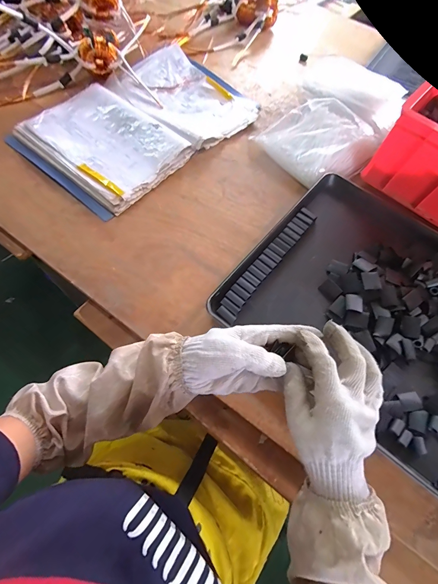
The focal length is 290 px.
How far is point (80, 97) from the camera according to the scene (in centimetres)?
62.6

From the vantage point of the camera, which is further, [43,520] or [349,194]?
[349,194]

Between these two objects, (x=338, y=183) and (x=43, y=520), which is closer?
(x=43, y=520)

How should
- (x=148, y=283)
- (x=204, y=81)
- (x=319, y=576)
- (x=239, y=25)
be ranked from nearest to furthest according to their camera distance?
(x=319, y=576) < (x=148, y=283) < (x=204, y=81) < (x=239, y=25)

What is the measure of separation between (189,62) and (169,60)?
4.8 centimetres

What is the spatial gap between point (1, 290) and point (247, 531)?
1304mm

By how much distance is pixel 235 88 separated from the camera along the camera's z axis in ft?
2.363

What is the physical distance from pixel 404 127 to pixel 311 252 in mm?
252

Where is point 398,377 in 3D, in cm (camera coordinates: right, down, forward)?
(26.8, 12.8, 42.8)

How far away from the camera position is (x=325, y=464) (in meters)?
0.265

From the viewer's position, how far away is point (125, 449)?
0.457 meters

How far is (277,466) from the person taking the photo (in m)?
0.380

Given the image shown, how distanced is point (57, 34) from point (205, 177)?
52.6 centimetres

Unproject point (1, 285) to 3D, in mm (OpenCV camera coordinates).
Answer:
(-928, -27, 1225)

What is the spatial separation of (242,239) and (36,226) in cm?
36.5

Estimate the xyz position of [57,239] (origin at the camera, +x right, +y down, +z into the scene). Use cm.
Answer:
(-28.0, -9.1, 49.6)

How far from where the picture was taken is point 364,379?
0.938 feet

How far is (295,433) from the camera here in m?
0.280

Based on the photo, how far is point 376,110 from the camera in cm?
62.6

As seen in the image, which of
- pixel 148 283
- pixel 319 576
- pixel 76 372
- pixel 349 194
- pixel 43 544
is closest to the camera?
pixel 43 544

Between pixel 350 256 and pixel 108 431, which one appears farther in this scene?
pixel 350 256

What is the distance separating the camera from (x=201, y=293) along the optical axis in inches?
18.46

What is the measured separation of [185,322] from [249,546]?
343 mm
